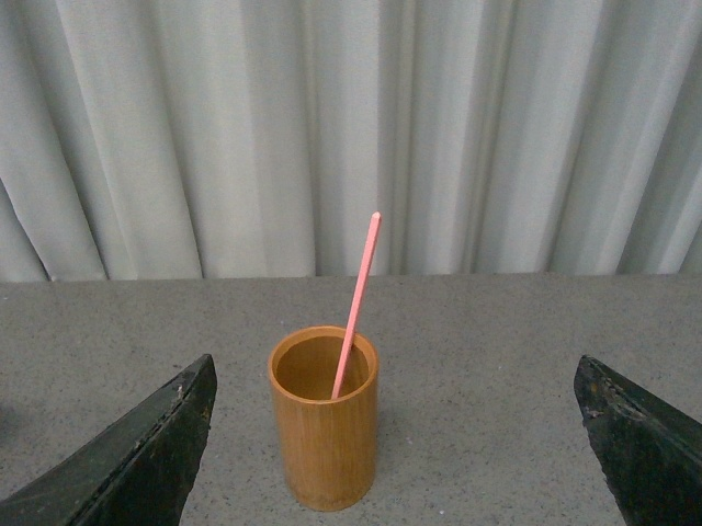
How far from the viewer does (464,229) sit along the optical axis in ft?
2.128

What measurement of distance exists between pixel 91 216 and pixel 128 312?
155 mm

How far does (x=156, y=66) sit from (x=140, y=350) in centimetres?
33.6

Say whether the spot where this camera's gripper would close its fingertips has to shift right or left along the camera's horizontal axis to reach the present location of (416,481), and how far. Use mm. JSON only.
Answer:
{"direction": "right", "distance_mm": 47}

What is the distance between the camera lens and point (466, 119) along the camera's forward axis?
0.555 meters

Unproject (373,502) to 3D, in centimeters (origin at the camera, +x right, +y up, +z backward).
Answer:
(1.8, -19.2, -35.5)

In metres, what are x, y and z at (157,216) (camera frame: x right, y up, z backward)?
(-0.263, 0.070, -0.590)

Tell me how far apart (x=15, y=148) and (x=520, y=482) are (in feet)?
2.181

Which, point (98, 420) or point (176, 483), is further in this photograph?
point (98, 420)

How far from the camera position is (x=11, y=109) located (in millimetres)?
507

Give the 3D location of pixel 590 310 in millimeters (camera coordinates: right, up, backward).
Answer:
(323, -57, -585)

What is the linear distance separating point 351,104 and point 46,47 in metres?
0.365

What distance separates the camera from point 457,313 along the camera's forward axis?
1.895 ft

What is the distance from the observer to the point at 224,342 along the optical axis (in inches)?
20.77

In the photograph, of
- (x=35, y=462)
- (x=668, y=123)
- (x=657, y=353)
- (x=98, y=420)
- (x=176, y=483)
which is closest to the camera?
(x=176, y=483)

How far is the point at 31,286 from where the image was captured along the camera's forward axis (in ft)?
2.072

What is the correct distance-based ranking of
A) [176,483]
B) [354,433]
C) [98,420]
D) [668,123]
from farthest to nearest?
[668,123] → [98,420] → [354,433] → [176,483]

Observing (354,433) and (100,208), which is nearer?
(354,433)

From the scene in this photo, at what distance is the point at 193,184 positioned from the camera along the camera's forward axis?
1.981 feet

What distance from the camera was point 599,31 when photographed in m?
0.500

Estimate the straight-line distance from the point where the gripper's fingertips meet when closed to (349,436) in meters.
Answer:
0.228

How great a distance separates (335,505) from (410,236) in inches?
16.75

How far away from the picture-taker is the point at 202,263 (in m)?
0.667

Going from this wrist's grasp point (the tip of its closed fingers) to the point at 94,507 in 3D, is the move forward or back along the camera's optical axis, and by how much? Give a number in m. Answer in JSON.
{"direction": "back", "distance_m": 0.040}

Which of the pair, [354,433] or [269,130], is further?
[269,130]

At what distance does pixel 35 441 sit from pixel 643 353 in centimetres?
65.2

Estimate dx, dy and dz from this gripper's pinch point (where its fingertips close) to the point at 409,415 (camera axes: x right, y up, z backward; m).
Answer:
(0.050, -0.123, -0.330)
